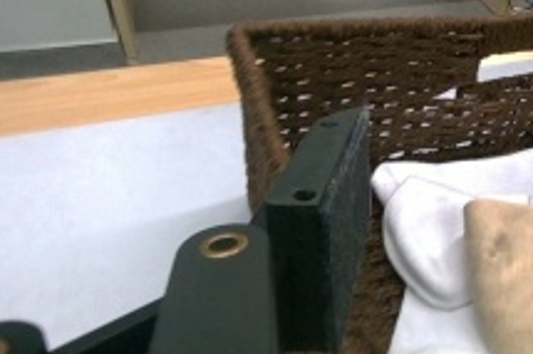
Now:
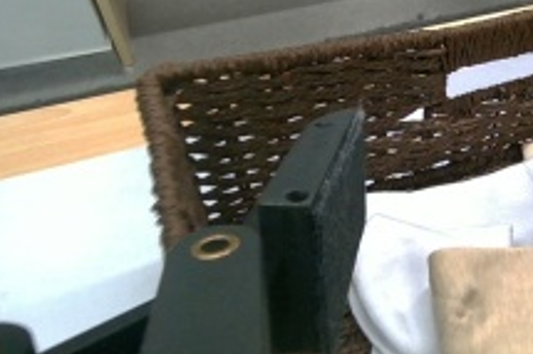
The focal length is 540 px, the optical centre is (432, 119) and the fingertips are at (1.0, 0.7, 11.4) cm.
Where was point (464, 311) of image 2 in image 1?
[495, 252]
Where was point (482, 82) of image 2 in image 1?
[508, 71]
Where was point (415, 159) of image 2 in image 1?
[443, 135]
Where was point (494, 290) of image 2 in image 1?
[519, 239]
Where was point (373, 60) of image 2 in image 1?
[421, 38]
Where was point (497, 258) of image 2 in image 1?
[522, 213]
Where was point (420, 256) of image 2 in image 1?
[452, 211]
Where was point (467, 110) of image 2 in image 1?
[493, 94]
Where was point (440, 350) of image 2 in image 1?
[470, 288]
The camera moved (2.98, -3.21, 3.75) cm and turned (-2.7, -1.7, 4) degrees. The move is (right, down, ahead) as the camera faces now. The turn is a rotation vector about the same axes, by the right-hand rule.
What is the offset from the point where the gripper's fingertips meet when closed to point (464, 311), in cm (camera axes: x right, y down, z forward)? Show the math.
In image 1: (495, 252)
Lens distortion: small
With the camera's turn undone = (495, 252) rotated by (2.7, 1.7, -4) degrees = (519, 221)
Shift in y = 221 − 311 = -90 px
Pixels from centre = 221 − 119 = 102 px
Depth = (focal length × move down − pixels from centre × move ahead) ÷ shift = (540 × (-3.21) − 102 × 3.75) ÷ (-90) = (-1733.4 − 382.5) ÷ (-90) = -2115.9 ÷ (-90) = 23.5 cm
Right of the camera = (x − centre x) × depth ÷ focal length = (464 − 432) × 23.5 ÷ 540 = 1.4 cm
Down from the camera = (y − centre y) × depth ÷ focal length = (311 − 119) × 23.5 ÷ 540 = 8.4 cm
Offset = (right, down, depth) − fingertips = (1.4, 8.4, 23.5) − (1.0, 0.7, 11.4) = (0.4, 7.7, 12.1) cm
Would closing now pinch that exact spot? no
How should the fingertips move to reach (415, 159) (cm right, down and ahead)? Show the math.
In image 1: (443, 135)
Lens distortion: small
With the camera's turn undone = (443, 135) rotated by (2.7, 1.7, -4) degrees = (459, 108)
Shift in y = 108 − 159 = -51 px
Pixels from centre = 108 − 119 = -11 px
Depth = (focal length × move down − pixels from centre × move ahead) ÷ shift = (540 × (-3.21) − (-11) × 3.75) ÷ (-51) = (-1733.4 − (-41.25)) ÷ (-51) = -1692.15 ÷ (-51) = 33.2 cm
Right of the camera = (x − centre x) × depth ÷ focal length = (415 − 432) × 33.2 ÷ 540 = -1.0 cm
Down from the camera = (y − centre y) × depth ÷ focal length = (159 − 119) × 33.2 ÷ 540 = 2.5 cm
Offset = (right, down, depth) − fingertips = (-1.0, 2.5, 33.2) − (1.0, 0.7, 11.4) = (-2.0, 1.8, 21.8) cm
Would closing now pinch that exact spot? no
